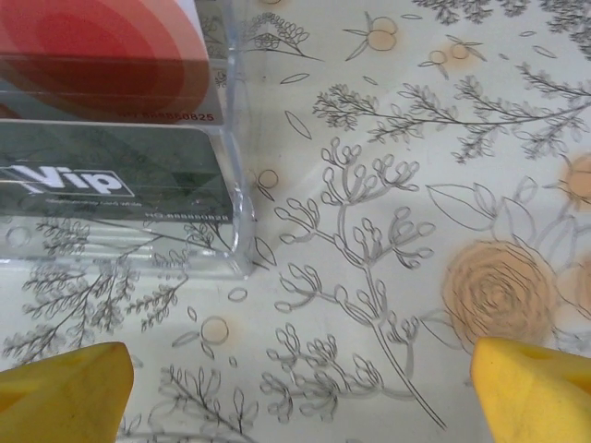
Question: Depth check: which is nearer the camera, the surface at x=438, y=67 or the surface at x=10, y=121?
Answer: surface at x=10, y=121

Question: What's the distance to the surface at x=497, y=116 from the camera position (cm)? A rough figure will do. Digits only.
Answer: 13

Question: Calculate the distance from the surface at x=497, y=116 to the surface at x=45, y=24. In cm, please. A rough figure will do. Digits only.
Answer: 14

